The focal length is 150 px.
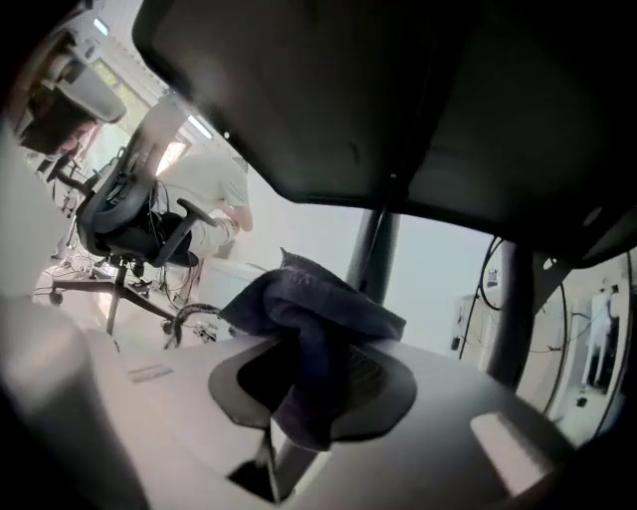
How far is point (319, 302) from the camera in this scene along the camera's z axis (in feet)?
0.325

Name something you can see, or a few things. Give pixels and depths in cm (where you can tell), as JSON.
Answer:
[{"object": "TV stand", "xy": [417, 120]}, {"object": "dark blue cloth", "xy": [310, 316], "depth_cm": 10.1}]

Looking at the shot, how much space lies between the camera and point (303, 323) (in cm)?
9.8

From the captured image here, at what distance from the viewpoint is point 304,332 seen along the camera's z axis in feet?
0.317
